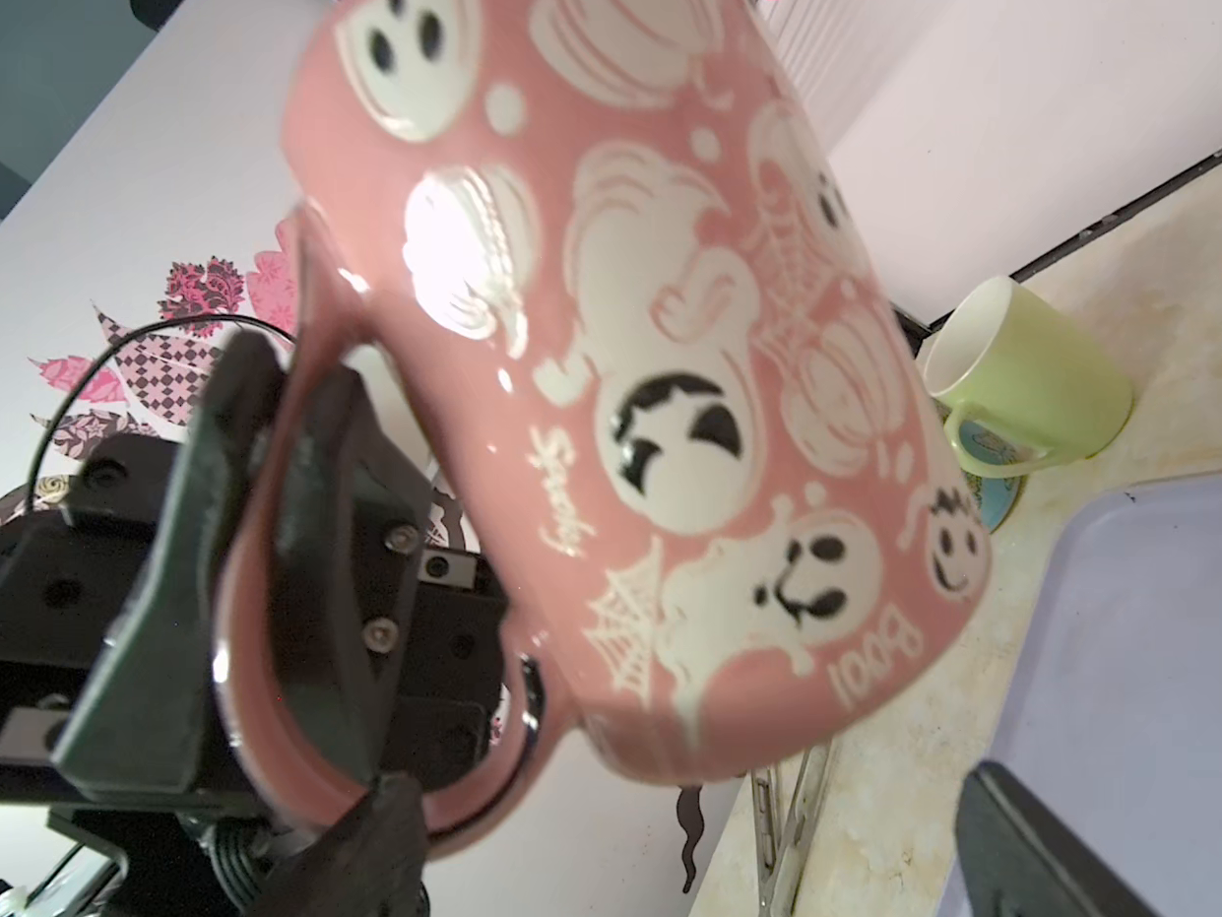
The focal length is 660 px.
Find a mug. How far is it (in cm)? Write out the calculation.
Location: (1033, 390)
Endpoints: (946, 322), (1082, 458)
Apparent size = √((1082 − 946)² + (458 − 322)²) = 192 px
Real size ≈ 12.0 cm
Distance from the camera = focal length × real size / apparent size = 660 × 12.0 / 192 = 41.2 cm
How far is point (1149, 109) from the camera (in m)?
0.483
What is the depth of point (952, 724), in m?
0.429
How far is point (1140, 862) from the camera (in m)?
0.272
